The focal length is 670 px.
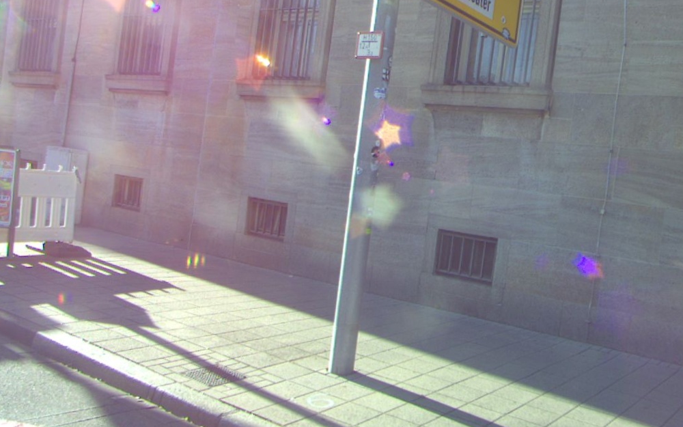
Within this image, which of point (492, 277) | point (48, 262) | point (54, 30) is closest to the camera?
point (492, 277)

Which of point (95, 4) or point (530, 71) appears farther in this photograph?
point (95, 4)

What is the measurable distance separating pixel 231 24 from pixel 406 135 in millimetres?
3812

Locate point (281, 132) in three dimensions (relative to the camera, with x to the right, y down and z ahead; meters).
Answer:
(-0.82, -1.10, 9.89)

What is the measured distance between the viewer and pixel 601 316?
665 cm

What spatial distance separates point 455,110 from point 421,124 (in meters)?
0.55

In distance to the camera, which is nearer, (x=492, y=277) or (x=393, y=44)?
(x=393, y=44)

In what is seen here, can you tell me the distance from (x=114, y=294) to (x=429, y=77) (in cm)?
421

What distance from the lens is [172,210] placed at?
1139cm

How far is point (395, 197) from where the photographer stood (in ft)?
27.8

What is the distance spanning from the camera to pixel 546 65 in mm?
7145

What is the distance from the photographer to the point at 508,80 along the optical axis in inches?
309

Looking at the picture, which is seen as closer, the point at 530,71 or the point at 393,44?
the point at 393,44

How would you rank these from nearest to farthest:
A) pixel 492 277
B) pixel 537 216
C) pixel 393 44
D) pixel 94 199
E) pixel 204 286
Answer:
1. pixel 393 44
2. pixel 537 216
3. pixel 492 277
4. pixel 204 286
5. pixel 94 199

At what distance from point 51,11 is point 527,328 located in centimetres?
1122

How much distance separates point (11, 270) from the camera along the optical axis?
27.1 ft

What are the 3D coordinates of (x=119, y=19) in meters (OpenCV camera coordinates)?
(-3.74, -3.22, 12.49)

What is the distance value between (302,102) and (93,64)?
211 inches

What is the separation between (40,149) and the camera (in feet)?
46.2

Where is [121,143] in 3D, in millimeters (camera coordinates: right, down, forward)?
(-3671, -1148, 12347)

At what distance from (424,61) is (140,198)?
6017 millimetres

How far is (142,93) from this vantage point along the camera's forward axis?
1194cm

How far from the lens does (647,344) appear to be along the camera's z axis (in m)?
6.32
